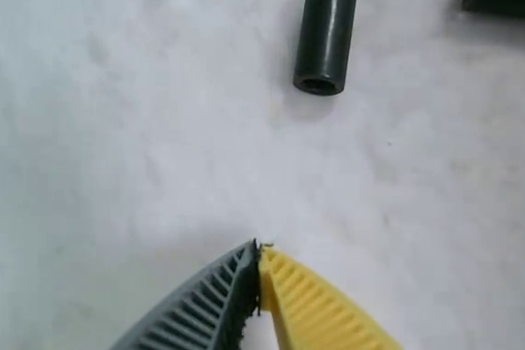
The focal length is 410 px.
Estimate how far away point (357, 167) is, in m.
0.143
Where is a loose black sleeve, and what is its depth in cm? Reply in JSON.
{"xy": [324, 35], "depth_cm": 13.5}
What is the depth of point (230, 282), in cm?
11.2
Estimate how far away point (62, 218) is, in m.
0.153
